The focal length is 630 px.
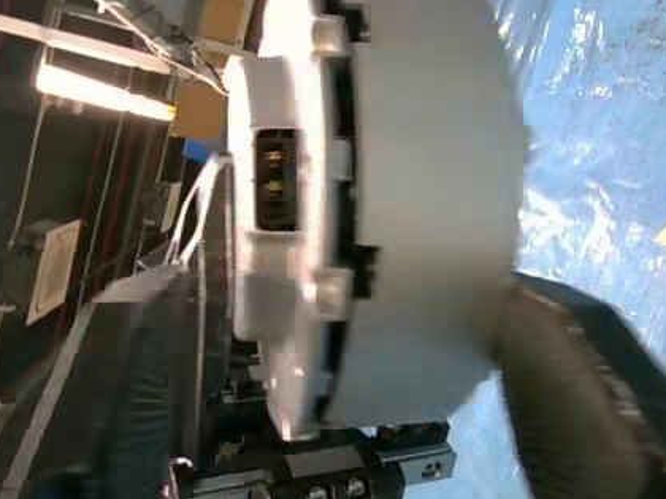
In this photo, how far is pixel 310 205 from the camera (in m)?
0.085

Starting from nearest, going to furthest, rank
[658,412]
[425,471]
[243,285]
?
[658,412], [243,285], [425,471]

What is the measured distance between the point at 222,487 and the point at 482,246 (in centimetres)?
8.1

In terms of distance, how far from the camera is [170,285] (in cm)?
8.7

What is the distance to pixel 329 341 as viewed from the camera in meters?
0.088

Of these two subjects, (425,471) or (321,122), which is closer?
(321,122)

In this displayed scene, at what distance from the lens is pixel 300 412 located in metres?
0.092

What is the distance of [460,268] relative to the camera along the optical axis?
0.085 m

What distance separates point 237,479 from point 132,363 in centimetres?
7.2

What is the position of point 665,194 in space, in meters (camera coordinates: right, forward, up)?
(0.136, 0.274, 0.023)

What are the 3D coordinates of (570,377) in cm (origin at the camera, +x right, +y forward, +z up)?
(2.7, 7.6, -1.5)

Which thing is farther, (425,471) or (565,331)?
(425,471)

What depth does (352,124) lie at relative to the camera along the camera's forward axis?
0.084 meters

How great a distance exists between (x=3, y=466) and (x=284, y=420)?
0.149 feet

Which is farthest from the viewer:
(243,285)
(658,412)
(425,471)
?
(425,471)

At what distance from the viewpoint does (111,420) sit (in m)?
0.064

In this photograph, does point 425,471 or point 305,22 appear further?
point 425,471

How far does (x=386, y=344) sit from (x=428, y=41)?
42 millimetres

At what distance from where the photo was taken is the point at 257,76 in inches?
3.66

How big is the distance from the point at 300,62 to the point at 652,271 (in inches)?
8.81

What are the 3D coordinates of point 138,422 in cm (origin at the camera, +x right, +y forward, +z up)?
(-2.2, 6.9, -2.0)

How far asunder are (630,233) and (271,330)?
23.9 cm

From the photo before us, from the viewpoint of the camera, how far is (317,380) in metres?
0.089
